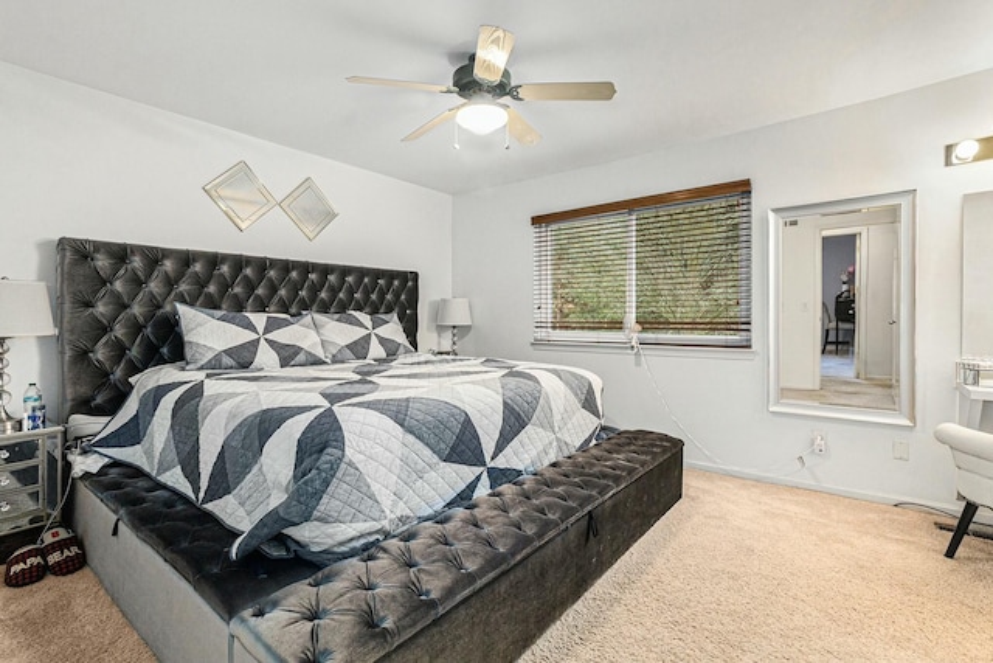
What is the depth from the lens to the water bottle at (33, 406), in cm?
228.7
